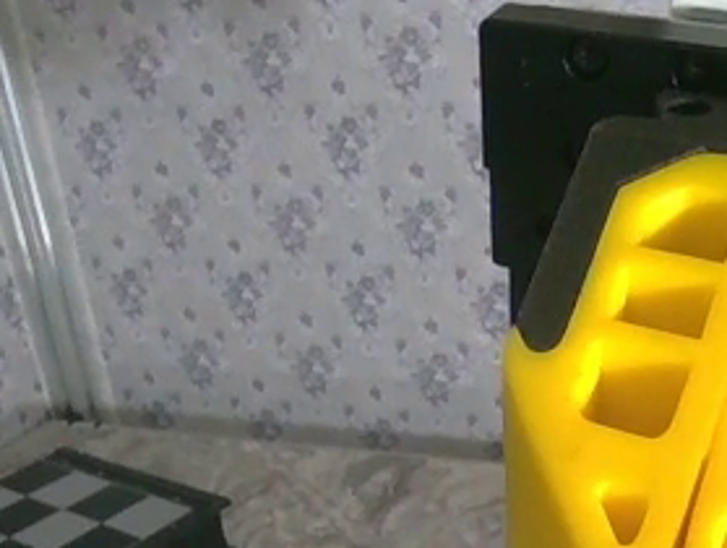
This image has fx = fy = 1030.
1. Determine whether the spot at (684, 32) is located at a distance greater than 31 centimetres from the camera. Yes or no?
no
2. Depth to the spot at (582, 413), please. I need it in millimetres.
The depth is 105 millimetres.
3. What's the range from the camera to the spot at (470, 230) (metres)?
The camera is 0.820 metres from the spot at (470, 230).
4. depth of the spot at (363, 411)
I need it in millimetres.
Approximately 913 millimetres.
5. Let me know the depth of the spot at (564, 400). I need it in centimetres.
Estimated at 10.5 centimetres.
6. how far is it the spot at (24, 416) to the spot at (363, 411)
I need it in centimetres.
~31.6 centimetres
